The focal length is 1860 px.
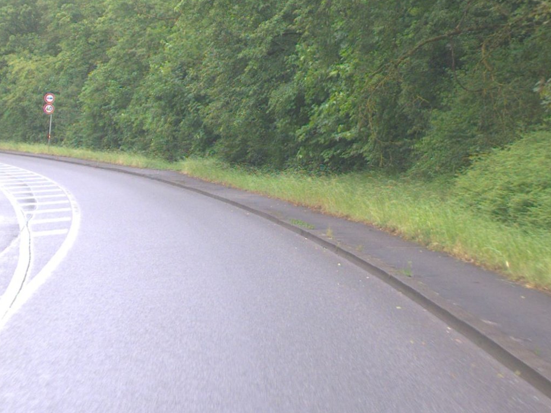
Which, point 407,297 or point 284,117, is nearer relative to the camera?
point 407,297

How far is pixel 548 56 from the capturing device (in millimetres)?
43568

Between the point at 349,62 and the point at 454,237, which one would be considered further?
the point at 349,62

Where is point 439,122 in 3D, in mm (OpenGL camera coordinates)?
(4011, 2035, -45540)

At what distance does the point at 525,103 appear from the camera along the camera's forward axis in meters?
40.0

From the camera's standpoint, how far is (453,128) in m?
42.8

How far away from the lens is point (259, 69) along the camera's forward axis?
59191 mm

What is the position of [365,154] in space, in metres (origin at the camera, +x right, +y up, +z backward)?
(2.71, 1.57, -56.19)

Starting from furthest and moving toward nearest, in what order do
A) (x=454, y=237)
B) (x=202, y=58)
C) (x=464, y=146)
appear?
1. (x=202, y=58)
2. (x=464, y=146)
3. (x=454, y=237)

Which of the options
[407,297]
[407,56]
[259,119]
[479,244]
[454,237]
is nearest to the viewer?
[407,297]

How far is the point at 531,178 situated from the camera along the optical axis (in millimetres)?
26882

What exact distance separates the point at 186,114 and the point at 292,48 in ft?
44.7

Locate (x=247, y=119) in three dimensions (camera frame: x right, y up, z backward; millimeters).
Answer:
(-926, 2857, -61175)

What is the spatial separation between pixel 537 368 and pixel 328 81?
43276 mm

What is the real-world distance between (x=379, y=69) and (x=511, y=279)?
2669 centimetres

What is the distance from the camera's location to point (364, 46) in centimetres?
5436

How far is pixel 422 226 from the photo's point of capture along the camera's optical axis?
28.4m

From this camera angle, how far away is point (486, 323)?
48.0ft

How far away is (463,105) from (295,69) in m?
15.0

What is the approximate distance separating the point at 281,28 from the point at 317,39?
101 inches

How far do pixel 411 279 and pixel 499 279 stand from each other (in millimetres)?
902

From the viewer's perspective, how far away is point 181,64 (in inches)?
3022

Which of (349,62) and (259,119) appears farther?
(259,119)
